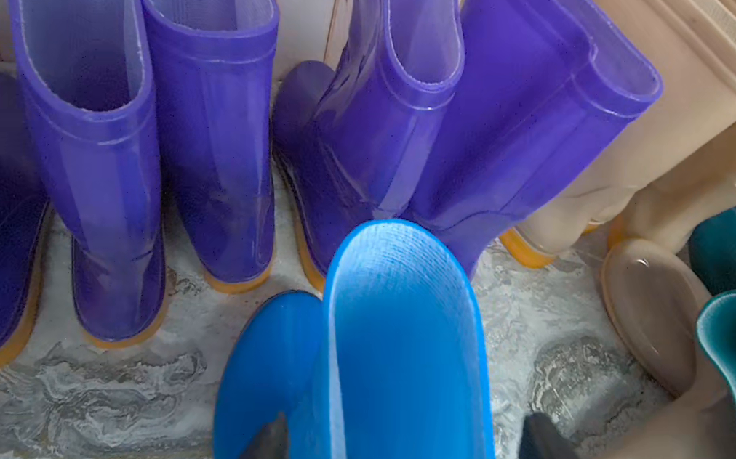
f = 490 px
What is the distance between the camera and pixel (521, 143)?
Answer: 263 mm.
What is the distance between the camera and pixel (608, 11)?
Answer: 324 mm.
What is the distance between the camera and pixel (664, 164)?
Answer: 330 mm.
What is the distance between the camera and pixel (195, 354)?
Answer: 381 mm.
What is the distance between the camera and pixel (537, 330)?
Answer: 449 mm.
